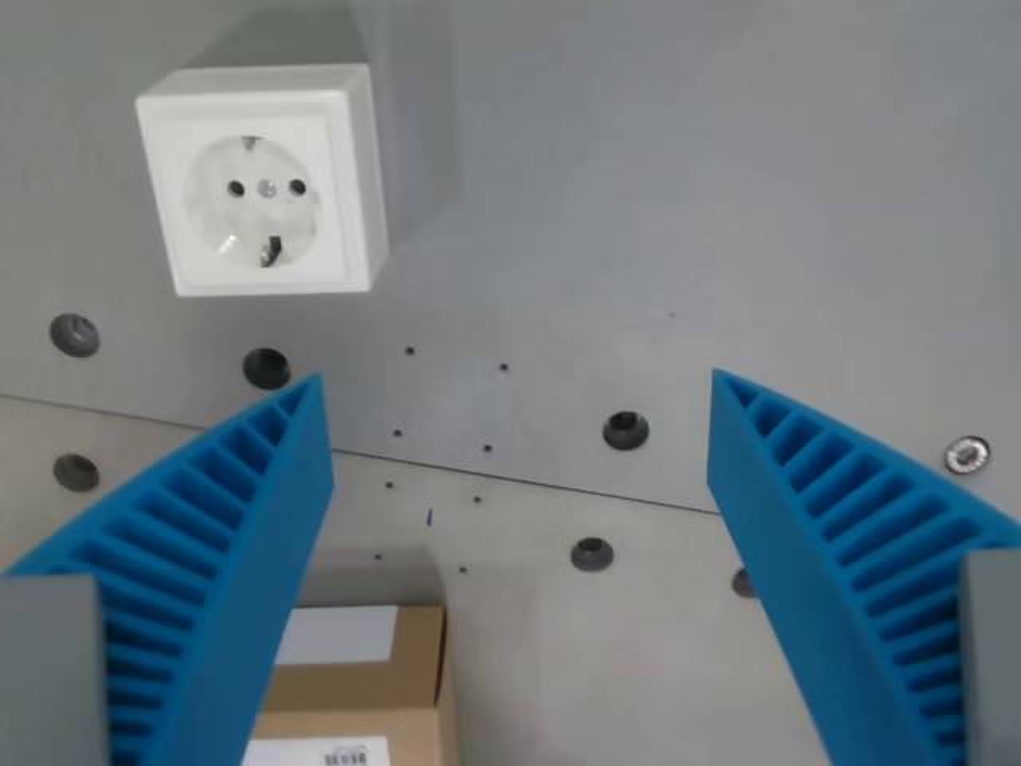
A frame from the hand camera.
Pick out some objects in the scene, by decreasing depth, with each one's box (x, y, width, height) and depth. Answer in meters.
1. brown cardboard box: [252, 606, 206, 160], 0.366 m
2. white power socket: [137, 64, 251, 231], 0.301 m

